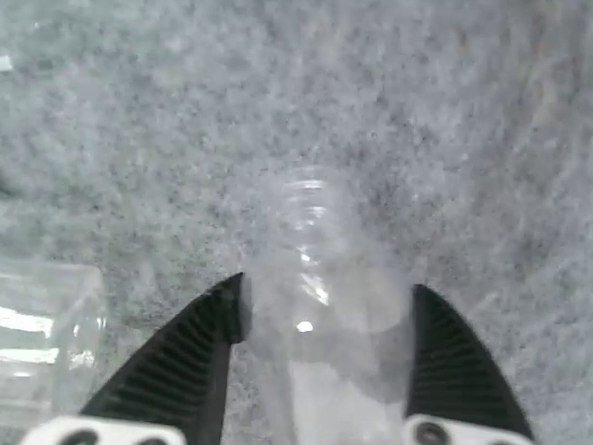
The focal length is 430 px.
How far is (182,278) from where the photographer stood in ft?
0.43

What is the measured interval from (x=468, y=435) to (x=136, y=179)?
0.326ft

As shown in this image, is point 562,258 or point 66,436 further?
point 562,258

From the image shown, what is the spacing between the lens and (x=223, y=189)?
0.405 ft

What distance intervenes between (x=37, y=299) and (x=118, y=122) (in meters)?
0.06

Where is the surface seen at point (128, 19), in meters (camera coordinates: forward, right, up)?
(0.106, -0.041, 0.050)

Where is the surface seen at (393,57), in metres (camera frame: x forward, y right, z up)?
(0.116, 0.026, 0.044)

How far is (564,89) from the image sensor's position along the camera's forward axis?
4.92 inches

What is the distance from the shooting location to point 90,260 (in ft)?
0.41

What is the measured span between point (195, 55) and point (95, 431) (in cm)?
8.7

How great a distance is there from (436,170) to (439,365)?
0.06 meters

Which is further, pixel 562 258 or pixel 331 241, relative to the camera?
pixel 562 258

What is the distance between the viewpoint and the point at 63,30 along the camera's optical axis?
0.11 meters

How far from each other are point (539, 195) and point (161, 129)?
0.12 metres

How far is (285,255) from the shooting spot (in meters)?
0.12

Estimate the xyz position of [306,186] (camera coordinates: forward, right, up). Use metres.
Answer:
(0.125, 0.003, 0.011)

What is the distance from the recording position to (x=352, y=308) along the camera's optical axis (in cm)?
11.7

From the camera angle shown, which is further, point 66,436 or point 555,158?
point 555,158

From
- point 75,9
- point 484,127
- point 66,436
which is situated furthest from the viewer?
point 484,127

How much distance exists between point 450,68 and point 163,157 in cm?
8.3

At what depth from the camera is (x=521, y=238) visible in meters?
0.14

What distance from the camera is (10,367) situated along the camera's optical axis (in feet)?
0.43

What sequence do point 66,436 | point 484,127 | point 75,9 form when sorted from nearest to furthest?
1. point 66,436
2. point 75,9
3. point 484,127
